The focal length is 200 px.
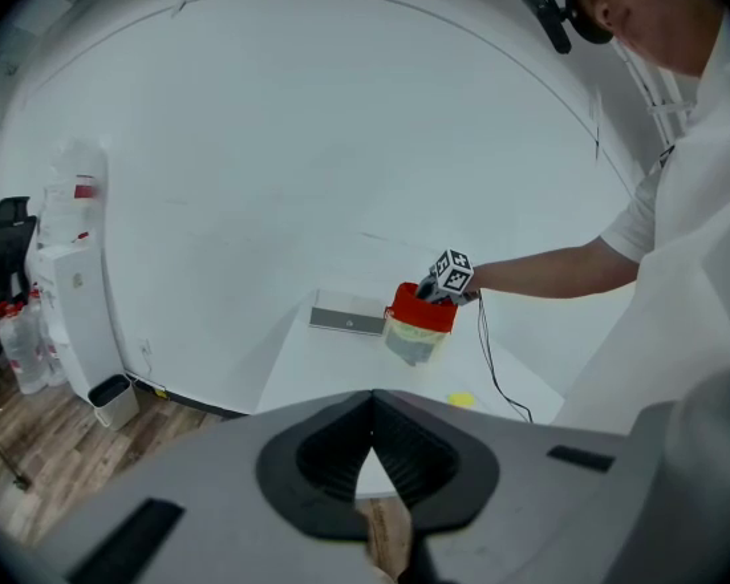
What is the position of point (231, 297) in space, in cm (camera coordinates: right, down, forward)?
(-51.7, 2.2, 69.8)

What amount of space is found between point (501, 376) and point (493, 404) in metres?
0.18

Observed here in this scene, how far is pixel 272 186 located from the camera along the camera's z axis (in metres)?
0.60

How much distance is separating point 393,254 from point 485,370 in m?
0.51

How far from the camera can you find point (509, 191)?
0.68m

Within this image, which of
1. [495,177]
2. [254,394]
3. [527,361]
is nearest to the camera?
[495,177]

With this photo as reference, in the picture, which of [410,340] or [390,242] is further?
[390,242]

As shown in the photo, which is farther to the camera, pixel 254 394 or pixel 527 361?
pixel 527 361

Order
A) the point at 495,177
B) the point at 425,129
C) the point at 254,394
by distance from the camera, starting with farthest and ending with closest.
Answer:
the point at 254,394 → the point at 495,177 → the point at 425,129

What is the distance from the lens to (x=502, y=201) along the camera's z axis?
2.254 ft

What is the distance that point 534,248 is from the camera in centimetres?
76.5

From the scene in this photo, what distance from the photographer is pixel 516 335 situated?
2.955 feet

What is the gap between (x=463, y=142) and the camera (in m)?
0.61

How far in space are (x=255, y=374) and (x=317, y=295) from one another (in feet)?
1.70

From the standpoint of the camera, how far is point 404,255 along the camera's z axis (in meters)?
0.72

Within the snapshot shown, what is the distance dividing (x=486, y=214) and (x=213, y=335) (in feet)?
4.07

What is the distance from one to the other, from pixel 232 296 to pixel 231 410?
671 mm

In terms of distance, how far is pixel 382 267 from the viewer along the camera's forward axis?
2.375 feet

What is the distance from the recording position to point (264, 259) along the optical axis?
0.67 m

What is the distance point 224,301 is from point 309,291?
0.35 metres

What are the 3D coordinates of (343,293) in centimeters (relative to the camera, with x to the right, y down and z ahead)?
(-8.0, 0.7, 72.5)

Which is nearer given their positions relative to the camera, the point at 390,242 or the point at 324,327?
the point at 324,327

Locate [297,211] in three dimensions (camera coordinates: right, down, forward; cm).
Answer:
(-22.8, -27.2, 63.7)
